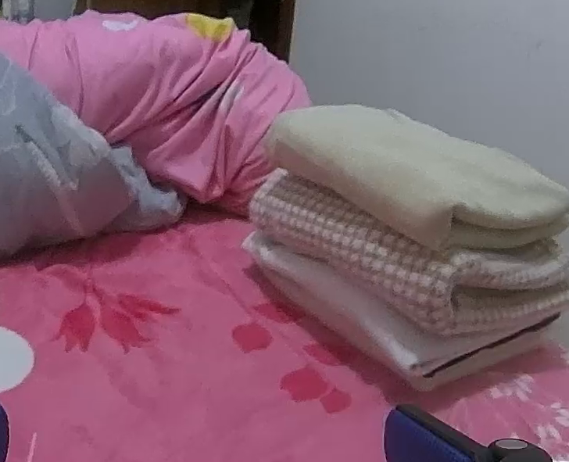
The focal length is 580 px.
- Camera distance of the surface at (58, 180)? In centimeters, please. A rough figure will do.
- 58 cm
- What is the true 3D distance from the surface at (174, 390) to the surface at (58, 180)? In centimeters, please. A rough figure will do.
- 26 cm
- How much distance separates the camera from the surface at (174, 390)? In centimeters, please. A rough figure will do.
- 46 cm
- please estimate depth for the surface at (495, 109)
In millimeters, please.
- 1413 mm
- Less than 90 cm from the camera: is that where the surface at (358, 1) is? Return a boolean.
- false
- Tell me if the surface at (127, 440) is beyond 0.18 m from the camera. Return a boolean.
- true
